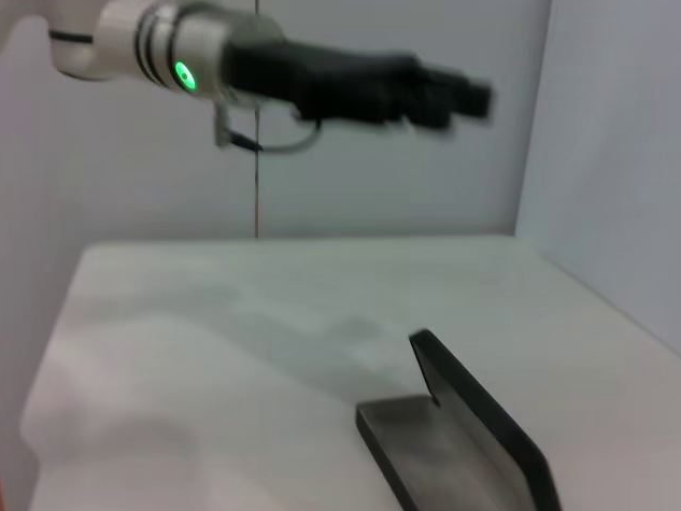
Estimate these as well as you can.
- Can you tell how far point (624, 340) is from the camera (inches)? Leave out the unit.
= 27.2
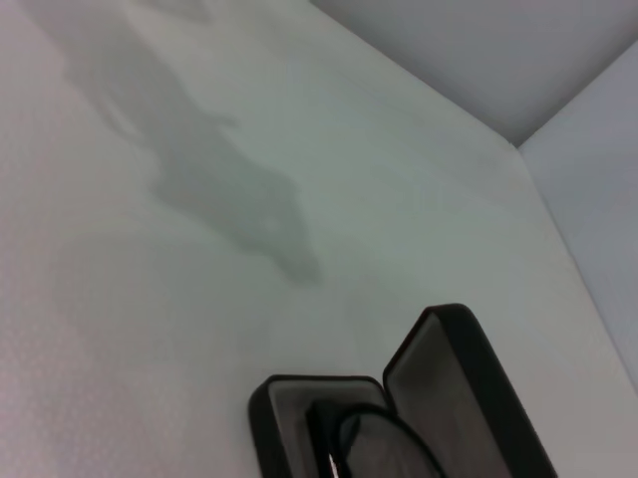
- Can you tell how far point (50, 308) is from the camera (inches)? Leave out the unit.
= 8.7
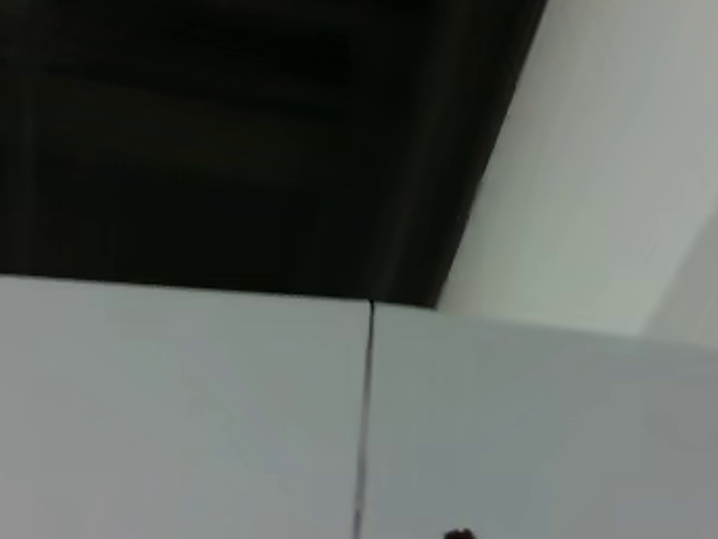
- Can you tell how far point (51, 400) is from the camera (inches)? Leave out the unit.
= 37.4
